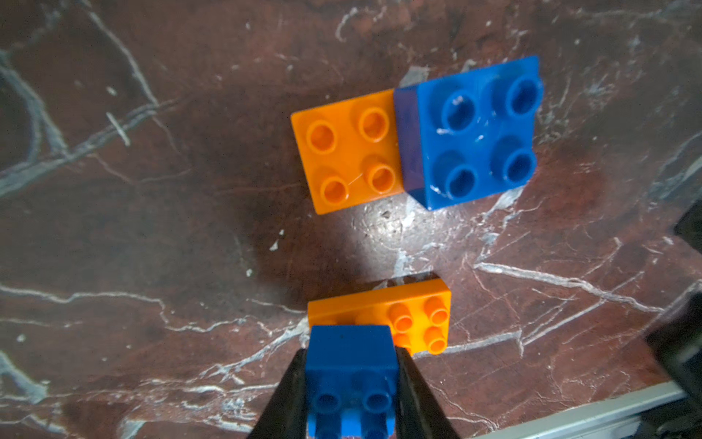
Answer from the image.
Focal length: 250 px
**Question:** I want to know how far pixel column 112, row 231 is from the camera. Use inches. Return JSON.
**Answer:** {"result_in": 3.4}

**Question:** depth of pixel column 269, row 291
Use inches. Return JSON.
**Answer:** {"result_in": 4.2}

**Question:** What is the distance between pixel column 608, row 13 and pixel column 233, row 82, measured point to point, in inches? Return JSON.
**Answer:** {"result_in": 5.2}

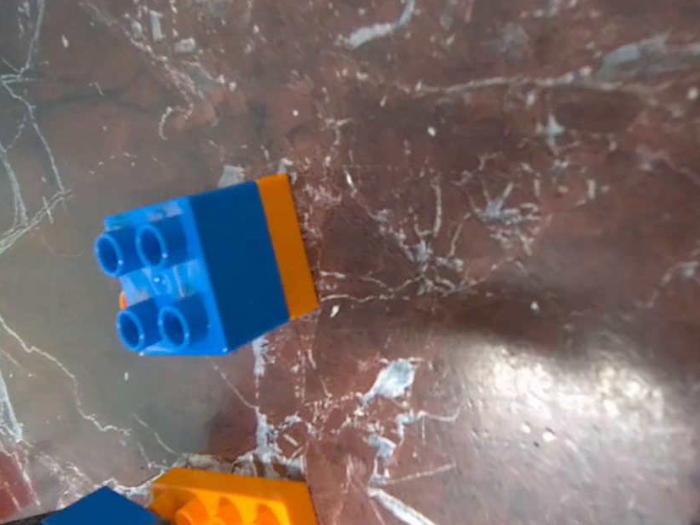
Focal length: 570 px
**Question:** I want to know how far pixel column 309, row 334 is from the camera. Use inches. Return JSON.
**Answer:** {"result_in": 5.9}

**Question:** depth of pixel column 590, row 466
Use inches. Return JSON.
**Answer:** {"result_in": 4.3}

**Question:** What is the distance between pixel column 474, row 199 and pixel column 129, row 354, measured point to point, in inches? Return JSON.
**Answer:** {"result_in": 5.6}

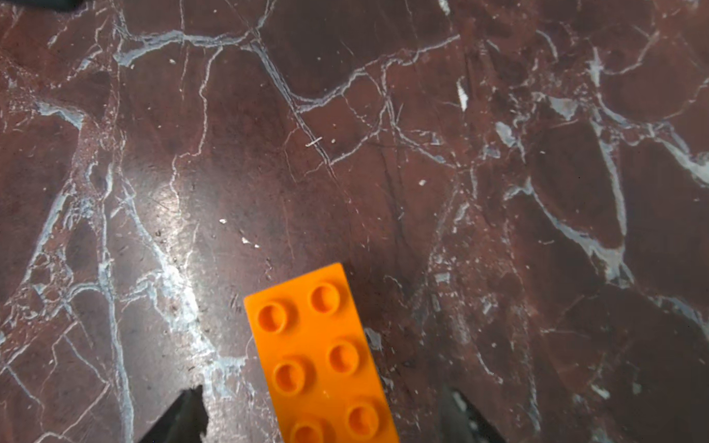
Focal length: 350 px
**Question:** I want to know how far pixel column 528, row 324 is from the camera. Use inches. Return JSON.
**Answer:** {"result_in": 6.9}

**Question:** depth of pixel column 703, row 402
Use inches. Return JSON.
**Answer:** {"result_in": 6.8}

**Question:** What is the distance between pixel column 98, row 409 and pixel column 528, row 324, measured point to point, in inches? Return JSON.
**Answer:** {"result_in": 8.3}

